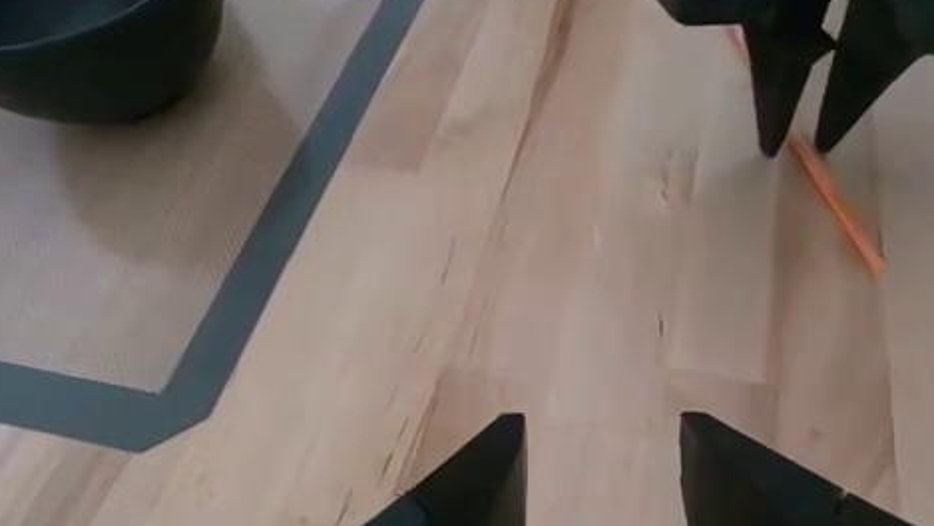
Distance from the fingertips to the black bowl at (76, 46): 12.1 in.
